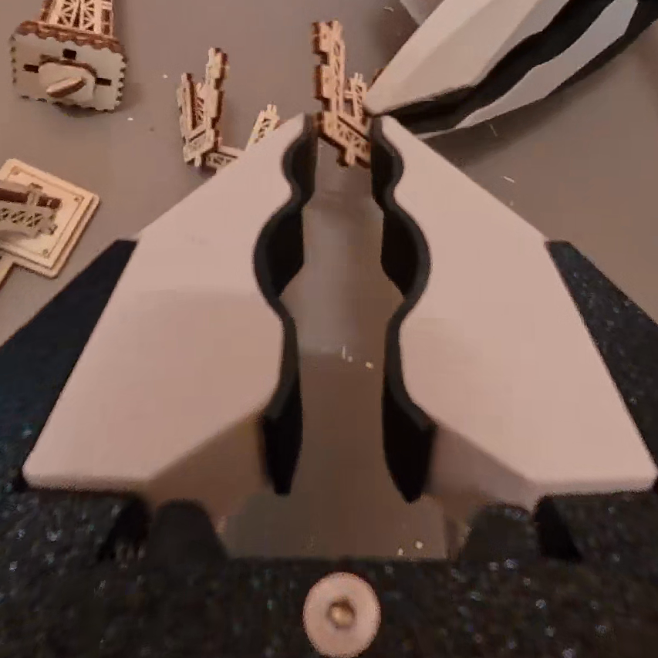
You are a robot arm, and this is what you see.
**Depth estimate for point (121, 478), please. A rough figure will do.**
0.07 m.

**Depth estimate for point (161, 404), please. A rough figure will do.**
0.08 m.

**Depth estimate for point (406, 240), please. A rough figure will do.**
0.10 m.

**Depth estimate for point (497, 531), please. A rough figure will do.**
0.06 m.

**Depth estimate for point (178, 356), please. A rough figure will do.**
0.08 m.

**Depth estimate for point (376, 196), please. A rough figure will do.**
0.13 m.

